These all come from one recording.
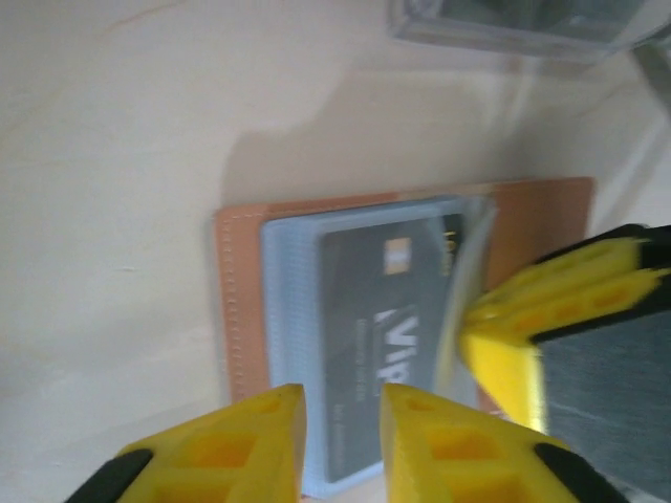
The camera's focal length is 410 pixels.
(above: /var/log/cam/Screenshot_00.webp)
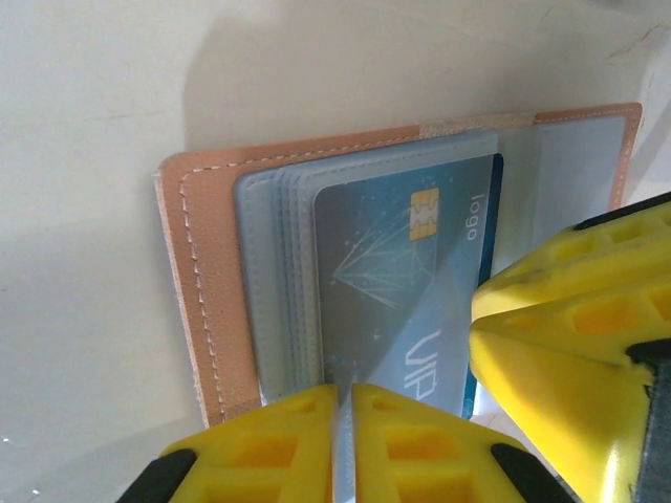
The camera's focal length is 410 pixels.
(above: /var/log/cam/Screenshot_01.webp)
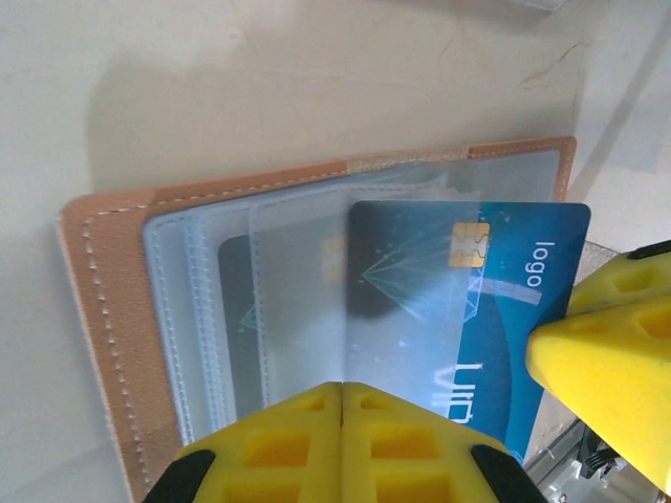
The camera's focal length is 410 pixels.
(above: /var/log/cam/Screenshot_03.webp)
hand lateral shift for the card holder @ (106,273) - 4.3 centimetres left
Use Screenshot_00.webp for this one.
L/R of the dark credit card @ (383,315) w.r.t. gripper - Right
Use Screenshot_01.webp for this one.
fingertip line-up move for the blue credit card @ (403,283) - 1.4 centimetres right, 2.5 centimetres up
